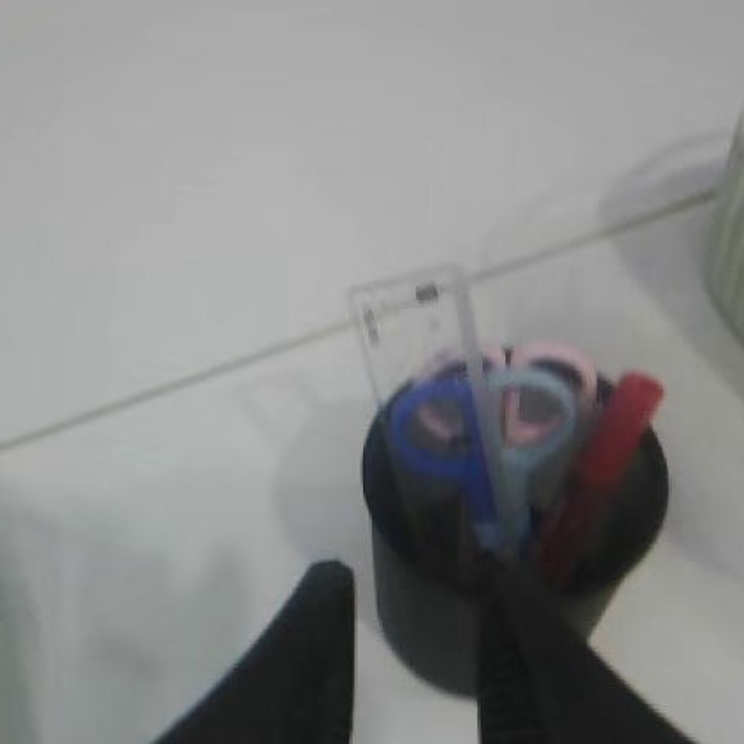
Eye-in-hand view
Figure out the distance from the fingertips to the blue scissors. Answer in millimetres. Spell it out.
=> one hundred twenty-one millimetres
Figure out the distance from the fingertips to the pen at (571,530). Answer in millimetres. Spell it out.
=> one hundred twenty-three millimetres
